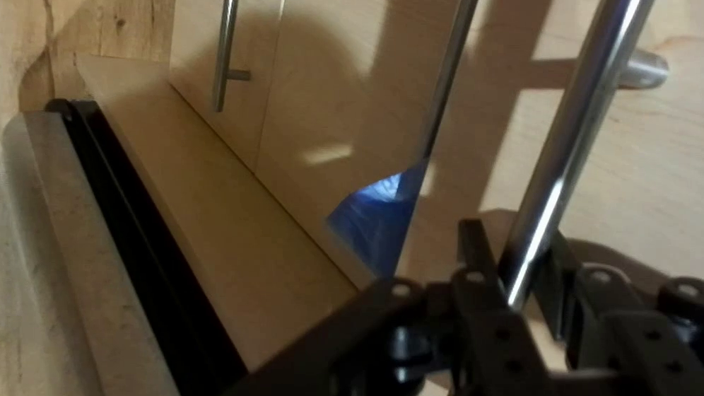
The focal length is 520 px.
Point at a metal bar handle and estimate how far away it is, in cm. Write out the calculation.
Position in the image: (550, 170)
Opposite edges: (558, 110), (599, 127)
Size in the image = sqrt((599 - 558)^2 + (127 - 110)^2) = 44 px
Real size ≈ 1.1 cm
Distance from the camera = focal length * real size / size in the image = 520 * 1.1 / 44 = 13.0 cm
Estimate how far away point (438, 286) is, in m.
0.132
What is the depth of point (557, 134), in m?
0.133
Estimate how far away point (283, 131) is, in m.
0.453
